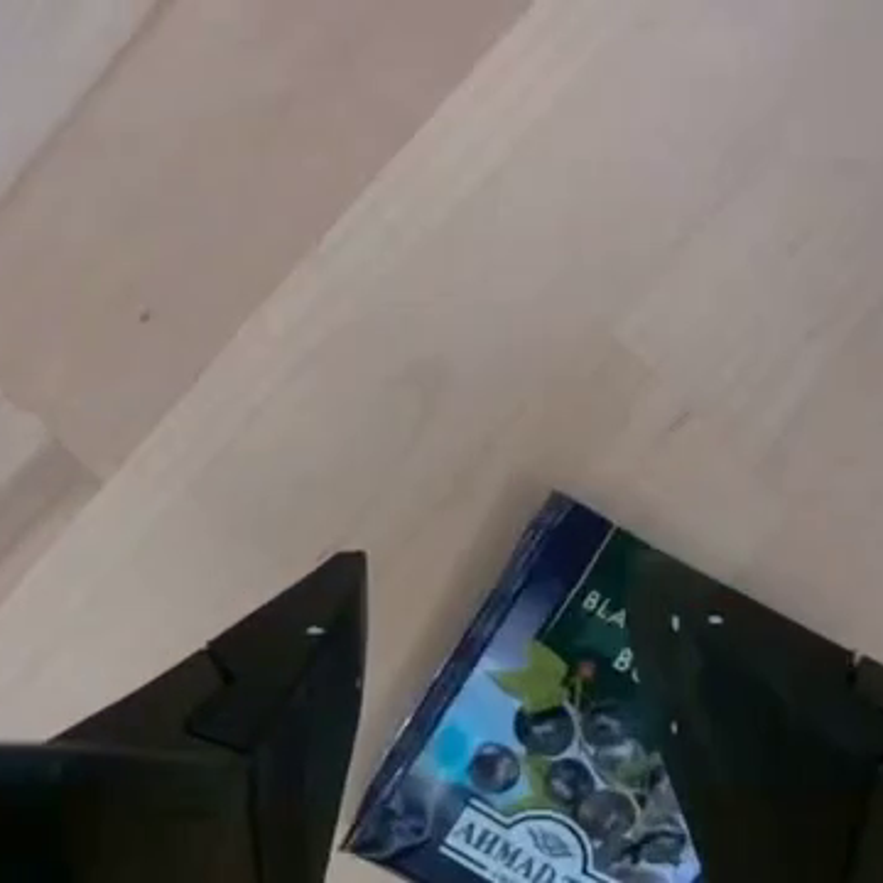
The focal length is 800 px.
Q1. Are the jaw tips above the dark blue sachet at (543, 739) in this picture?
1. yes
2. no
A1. 1.

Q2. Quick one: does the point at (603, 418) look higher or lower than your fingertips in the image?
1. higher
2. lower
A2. 1.

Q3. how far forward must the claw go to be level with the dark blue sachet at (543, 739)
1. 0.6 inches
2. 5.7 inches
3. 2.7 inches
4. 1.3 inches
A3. 1.

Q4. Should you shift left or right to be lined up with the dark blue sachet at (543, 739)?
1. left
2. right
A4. 2.

